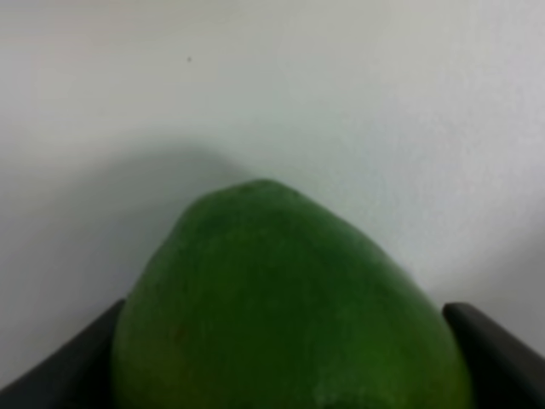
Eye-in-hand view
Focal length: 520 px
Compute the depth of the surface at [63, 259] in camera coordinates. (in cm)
12.7 cm
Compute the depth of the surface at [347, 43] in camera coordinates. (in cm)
12.9 cm
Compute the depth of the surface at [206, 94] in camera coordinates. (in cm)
12.8 cm
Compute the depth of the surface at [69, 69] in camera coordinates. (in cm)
12.6 cm
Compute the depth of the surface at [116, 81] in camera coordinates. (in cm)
12.7 cm
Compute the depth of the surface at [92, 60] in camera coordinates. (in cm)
12.6 cm
